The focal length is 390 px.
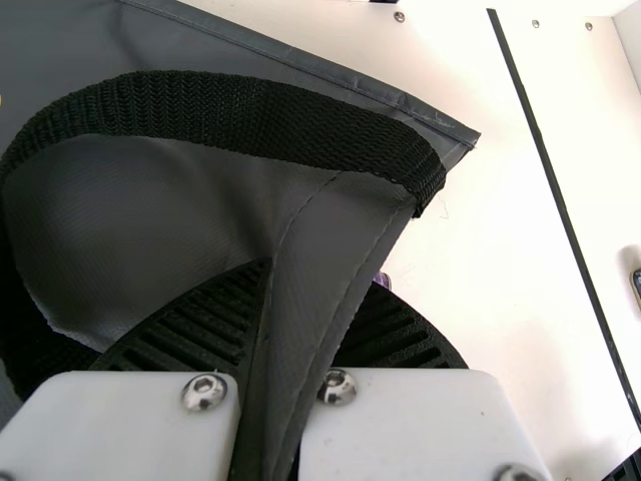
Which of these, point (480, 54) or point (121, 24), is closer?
point (121, 24)

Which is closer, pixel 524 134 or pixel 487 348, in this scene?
pixel 487 348

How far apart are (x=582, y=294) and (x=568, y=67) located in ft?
1.115

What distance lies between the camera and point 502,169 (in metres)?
0.482

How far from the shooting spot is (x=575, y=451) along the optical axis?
1.444 ft

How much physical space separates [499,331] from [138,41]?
450 mm

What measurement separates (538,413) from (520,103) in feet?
1.265

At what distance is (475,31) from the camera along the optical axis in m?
0.511

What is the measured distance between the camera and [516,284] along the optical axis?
1.486 ft

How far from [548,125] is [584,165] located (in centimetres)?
8.2

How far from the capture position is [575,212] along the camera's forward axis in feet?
1.713

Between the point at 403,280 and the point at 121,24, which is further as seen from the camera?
the point at 403,280

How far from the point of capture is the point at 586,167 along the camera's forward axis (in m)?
0.552

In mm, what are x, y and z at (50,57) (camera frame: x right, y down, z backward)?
(-204, -134, -293)

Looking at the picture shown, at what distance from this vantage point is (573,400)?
45.4 centimetres

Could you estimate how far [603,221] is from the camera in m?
0.543

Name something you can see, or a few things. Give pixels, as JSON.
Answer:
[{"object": "black handle", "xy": [250, 115]}]

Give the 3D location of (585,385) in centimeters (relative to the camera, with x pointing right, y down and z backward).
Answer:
(32.0, 18.2, -46.7)
